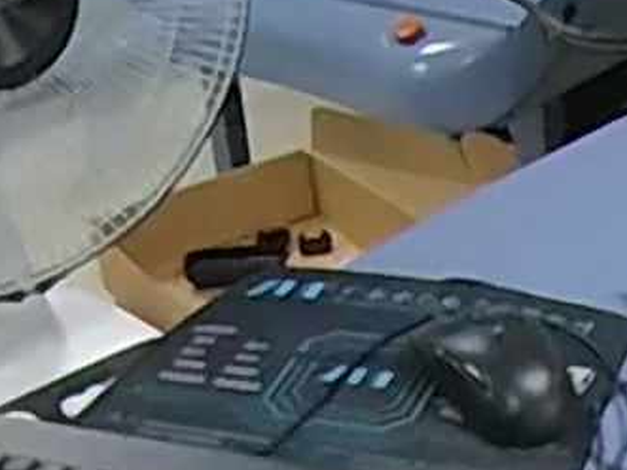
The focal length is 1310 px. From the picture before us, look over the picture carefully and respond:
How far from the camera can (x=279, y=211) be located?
1.455 metres

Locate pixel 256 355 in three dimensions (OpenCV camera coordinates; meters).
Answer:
(-0.030, 0.065, 0.716)

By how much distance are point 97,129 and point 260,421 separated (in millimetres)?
454

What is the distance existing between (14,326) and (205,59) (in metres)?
0.271

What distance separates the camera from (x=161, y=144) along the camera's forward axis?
1.104 m

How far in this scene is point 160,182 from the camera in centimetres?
113.6

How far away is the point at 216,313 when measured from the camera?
0.777 metres

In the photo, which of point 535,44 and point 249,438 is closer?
point 249,438

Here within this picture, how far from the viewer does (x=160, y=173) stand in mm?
1122

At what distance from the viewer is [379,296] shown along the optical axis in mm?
759

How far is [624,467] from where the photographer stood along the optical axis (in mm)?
597

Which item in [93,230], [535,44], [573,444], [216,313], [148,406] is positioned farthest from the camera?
[535,44]

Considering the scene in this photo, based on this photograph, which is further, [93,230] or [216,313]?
[93,230]

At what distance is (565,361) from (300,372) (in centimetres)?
14.3

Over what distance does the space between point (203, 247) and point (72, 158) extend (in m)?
0.375

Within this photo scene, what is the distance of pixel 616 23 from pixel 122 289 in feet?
2.541

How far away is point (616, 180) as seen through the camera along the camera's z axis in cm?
87.9

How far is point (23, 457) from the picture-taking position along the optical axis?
603 millimetres

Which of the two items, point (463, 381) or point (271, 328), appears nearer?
point (463, 381)

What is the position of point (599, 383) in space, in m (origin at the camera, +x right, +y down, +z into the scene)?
(0.143, 0.075, 0.649)

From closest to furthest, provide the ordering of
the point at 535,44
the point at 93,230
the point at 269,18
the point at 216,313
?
the point at 216,313 < the point at 93,230 < the point at 535,44 < the point at 269,18

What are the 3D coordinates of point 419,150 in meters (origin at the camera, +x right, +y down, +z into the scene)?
(0.135, -0.107, 1.652)

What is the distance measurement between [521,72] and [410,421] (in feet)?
3.363
